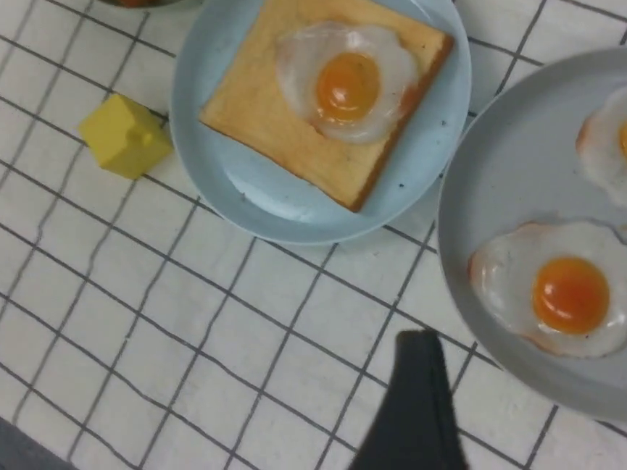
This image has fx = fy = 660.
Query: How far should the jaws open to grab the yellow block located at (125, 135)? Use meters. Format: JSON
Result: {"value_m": 0.050}
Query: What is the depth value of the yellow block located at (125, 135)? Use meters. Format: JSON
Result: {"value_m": 0.407}
